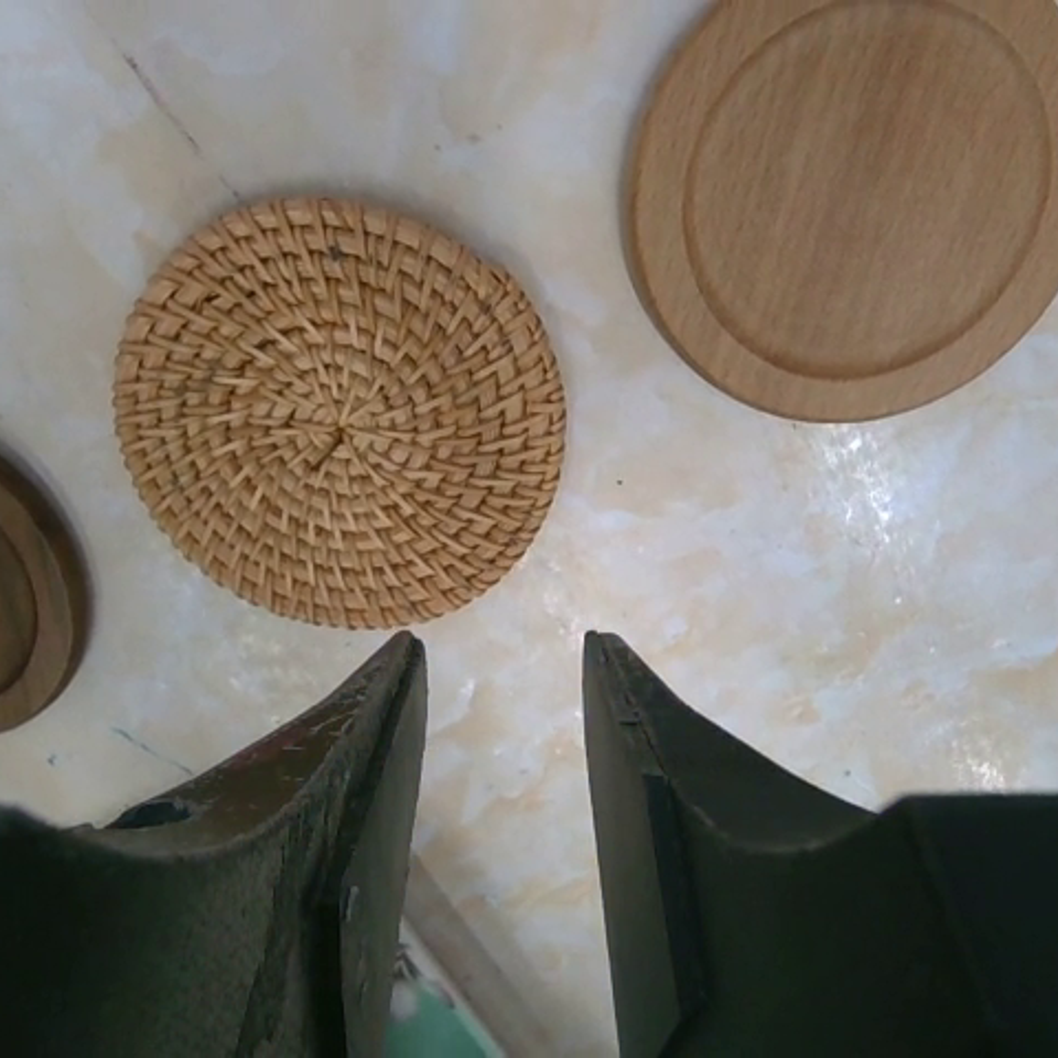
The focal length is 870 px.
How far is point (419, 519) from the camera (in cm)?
19.8
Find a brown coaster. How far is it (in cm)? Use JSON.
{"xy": [867, 177], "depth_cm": 16.6}
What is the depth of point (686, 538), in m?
0.202
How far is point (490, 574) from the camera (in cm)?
20.2
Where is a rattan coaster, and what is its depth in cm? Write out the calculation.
Location: (342, 402)
Endpoints: (126, 325), (549, 501)
Span in the image = sqrt((549 - 126)**2 + (501 - 325)**2) = 458 px
True span ~ 9.9 cm
Distance = focal length * true span / span in the image = 870 * 9.9 / 458 = 18.8 cm
